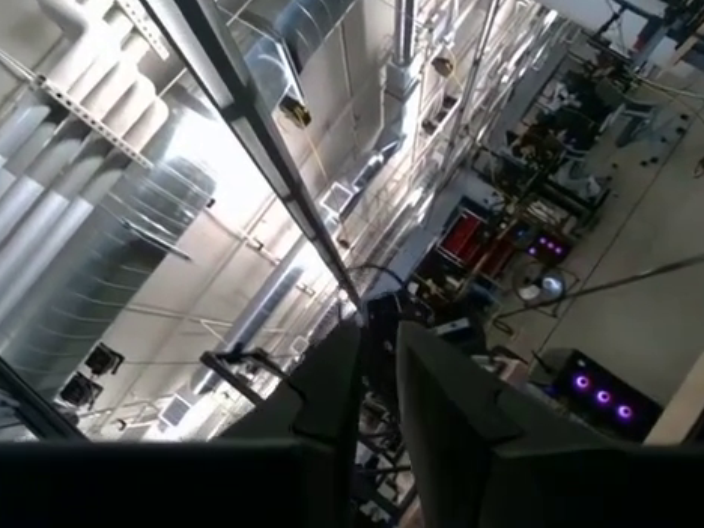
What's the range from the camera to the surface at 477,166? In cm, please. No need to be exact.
Roughly 504 cm.
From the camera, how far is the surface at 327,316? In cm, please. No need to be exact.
It's about 521 cm away.
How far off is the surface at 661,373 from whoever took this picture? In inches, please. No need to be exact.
About 106 in from the camera.
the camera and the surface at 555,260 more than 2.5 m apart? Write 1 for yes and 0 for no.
1
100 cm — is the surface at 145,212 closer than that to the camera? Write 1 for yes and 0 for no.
0
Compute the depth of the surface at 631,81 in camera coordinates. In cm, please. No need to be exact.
Estimated at 477 cm.
